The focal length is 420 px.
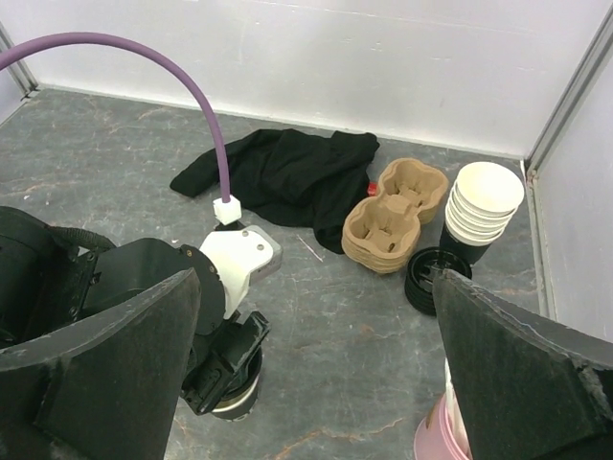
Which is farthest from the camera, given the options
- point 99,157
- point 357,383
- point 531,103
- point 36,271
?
point 99,157

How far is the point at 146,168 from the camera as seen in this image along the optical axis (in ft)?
2.717

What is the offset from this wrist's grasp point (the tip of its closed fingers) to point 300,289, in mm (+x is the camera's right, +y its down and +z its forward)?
(-12, 77, 504)

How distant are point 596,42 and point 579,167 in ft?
0.654

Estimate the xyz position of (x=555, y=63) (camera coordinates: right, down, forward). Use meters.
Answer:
(0.432, -0.289, 0.700)

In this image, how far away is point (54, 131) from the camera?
0.901m

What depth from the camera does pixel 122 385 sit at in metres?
0.093

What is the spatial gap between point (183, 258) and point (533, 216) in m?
0.691

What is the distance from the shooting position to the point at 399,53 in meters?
0.759

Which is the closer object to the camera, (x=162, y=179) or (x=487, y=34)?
(x=487, y=34)

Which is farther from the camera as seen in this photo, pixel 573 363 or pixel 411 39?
pixel 411 39

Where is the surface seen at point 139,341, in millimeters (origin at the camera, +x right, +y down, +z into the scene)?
(-41, 27, 102)

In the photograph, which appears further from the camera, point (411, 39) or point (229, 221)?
point (411, 39)

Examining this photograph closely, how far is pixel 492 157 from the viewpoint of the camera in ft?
2.759

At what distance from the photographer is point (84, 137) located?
888mm

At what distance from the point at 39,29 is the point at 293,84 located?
1.877 ft

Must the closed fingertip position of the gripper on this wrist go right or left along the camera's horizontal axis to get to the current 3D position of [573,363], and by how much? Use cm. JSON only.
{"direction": "right", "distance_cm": 4.1}

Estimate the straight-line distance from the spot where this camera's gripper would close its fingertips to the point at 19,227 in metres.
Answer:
0.190

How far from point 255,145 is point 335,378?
1.444 feet

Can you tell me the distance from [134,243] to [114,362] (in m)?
0.165

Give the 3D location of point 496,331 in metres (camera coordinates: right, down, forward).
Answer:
(0.045, 0.024, 0.095)

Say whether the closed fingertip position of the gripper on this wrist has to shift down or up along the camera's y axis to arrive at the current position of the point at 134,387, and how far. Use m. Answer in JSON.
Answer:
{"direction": "down", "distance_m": 0.020}

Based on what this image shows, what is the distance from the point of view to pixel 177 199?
774 mm

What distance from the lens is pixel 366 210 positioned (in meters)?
0.651

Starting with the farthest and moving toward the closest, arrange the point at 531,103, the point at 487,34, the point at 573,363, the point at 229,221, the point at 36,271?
the point at 531,103
the point at 487,34
the point at 229,221
the point at 36,271
the point at 573,363

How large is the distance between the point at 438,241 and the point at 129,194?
570mm

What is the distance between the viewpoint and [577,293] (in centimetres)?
61.2
